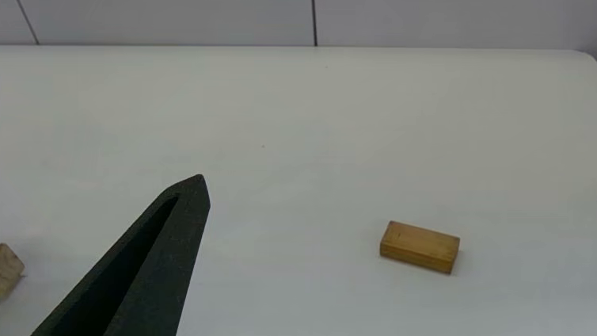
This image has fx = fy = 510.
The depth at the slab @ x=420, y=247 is 35.9 centimetres.
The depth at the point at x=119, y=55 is 70.5 centimetres.
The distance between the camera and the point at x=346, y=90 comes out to 59.1 centimetres.
